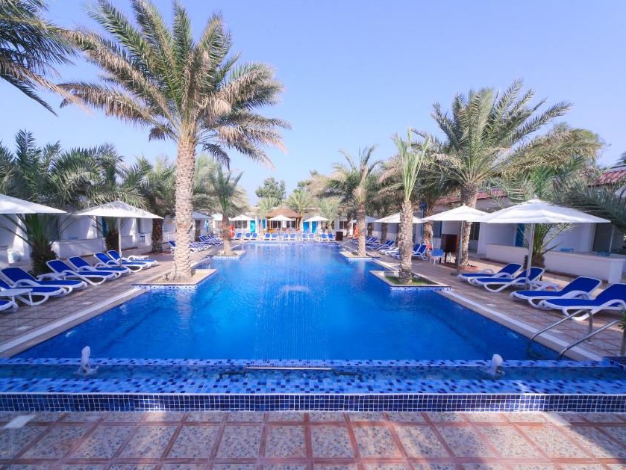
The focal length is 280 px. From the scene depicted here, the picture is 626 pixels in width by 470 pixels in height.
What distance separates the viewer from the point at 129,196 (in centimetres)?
1023

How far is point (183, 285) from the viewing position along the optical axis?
852 cm

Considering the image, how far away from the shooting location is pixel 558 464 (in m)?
2.50

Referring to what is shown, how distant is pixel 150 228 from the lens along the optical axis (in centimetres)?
1982

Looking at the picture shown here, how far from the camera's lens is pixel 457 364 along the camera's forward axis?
4.13 meters

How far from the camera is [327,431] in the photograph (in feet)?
9.02

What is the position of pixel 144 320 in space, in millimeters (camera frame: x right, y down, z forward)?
(-3687, 1867, 5939)

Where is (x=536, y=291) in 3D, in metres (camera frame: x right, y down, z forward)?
(5.44, 1.39, 7.29)

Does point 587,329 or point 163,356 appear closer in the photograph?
point 163,356

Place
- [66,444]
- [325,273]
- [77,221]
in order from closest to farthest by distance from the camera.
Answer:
[66,444], [325,273], [77,221]

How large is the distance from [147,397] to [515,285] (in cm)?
971

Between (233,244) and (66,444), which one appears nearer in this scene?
(66,444)

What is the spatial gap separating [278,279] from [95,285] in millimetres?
5662

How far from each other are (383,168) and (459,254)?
21.7ft

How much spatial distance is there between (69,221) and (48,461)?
14.6 meters

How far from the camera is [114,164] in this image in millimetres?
9820

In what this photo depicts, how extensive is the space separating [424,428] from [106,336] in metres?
5.43

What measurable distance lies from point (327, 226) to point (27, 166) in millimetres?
30116

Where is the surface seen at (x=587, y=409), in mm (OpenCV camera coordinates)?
(2981, 1908, 3289)

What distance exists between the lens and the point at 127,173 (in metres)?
11.0

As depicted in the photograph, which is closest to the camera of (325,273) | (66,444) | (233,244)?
(66,444)

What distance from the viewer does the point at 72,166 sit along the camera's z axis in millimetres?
8065

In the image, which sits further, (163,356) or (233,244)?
(233,244)
